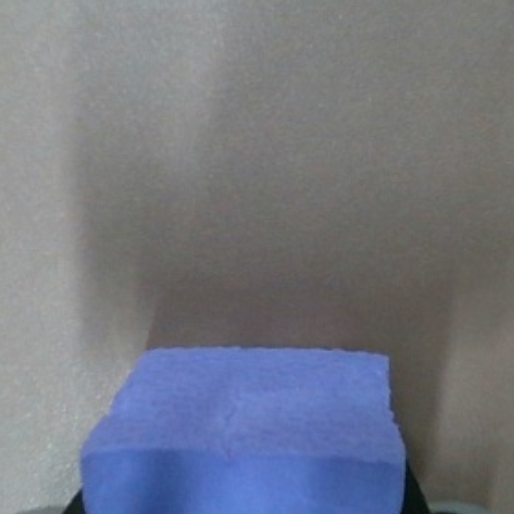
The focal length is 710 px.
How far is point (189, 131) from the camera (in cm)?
16.6
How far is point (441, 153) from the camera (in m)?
0.170
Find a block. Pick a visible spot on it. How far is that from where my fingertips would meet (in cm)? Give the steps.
Where the fingertips would meet: pixel (258, 459), depth ≈ 16.4 cm
Block: pixel (241, 469), depth ≈ 11.4 cm
Ahead = object depth - fingertip depth = 11.4 - 16.4 = -5.0 cm
Right of the fingertips ≈ 0.1 cm
Down from the fingertips ≈ -1.7 cm
Distance = √(ahead² + right² + down²) = √((-5.0)² + 0.1² + (-1.7)²) = 5.3 cm
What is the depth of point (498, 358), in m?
0.179
